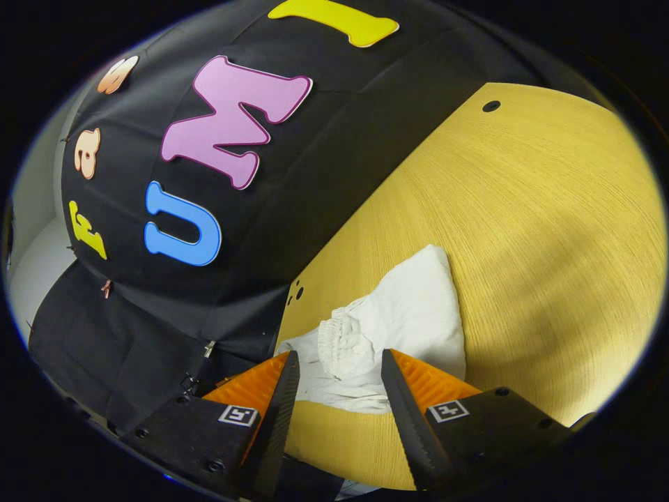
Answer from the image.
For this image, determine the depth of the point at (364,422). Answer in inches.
The depth is 8 in.
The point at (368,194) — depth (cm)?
It's about 61 cm away.
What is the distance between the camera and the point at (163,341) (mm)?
Estimated at 787 mm.
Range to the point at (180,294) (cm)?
It's roughly 87 cm from the lens.
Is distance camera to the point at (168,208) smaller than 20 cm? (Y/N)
N
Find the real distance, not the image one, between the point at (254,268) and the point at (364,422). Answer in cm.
I'd say 71 cm.
